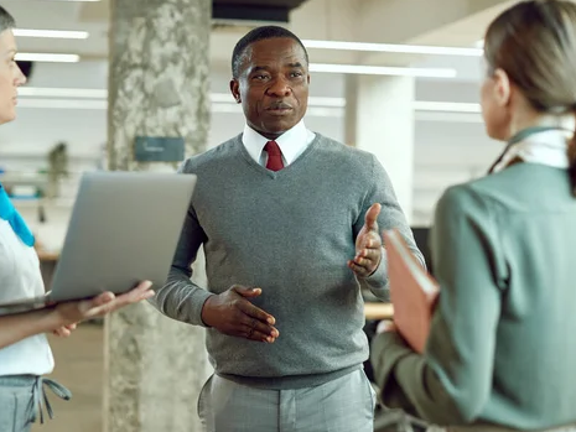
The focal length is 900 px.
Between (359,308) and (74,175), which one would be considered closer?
(359,308)

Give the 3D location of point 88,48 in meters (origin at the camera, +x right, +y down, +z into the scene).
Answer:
(-2.38, -2.00, 10.72)

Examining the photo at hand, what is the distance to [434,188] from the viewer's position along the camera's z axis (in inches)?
630

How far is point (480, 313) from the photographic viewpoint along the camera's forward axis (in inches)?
50.1

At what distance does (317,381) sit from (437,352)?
0.88 meters

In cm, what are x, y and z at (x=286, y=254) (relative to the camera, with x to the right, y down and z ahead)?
(0, 9, 216)

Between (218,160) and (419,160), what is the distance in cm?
1430

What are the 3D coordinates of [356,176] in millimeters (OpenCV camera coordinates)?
(169, -98, 2253)

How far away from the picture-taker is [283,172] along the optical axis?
7.36 feet

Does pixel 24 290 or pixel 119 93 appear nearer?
pixel 24 290

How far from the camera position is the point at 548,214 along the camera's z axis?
132cm

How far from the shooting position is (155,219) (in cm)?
171

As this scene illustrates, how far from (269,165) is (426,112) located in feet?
43.9

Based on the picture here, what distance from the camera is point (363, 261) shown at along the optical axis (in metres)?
1.98

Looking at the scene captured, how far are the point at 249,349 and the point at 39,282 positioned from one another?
58cm

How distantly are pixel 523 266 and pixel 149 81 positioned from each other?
3.02 m

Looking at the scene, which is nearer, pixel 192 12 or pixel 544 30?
pixel 544 30

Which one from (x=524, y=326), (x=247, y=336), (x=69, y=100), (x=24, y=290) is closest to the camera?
(x=524, y=326)

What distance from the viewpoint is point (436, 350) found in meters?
1.31

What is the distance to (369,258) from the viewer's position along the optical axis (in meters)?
1.98

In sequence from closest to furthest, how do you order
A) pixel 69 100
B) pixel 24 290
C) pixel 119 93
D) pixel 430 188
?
1. pixel 24 290
2. pixel 119 93
3. pixel 69 100
4. pixel 430 188

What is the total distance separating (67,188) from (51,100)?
1.41m

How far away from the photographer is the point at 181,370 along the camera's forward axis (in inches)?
164
